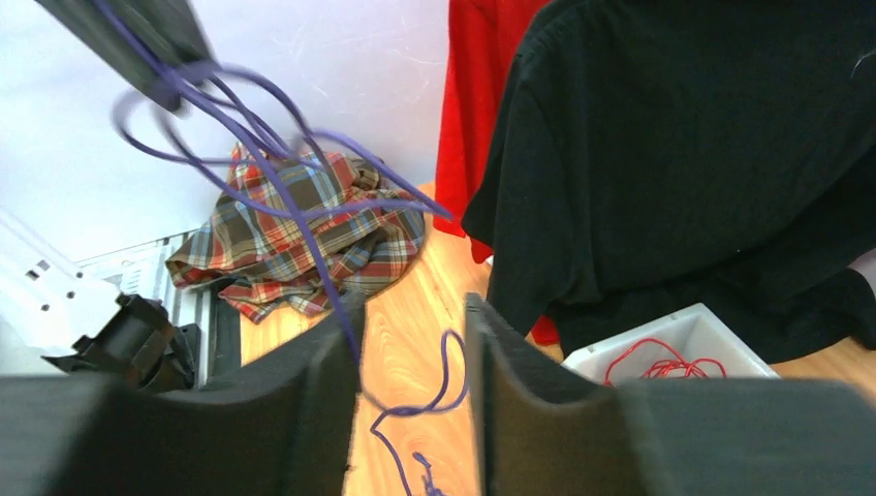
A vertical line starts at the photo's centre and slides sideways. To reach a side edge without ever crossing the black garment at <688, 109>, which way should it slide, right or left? left
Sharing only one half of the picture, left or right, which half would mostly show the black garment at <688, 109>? right
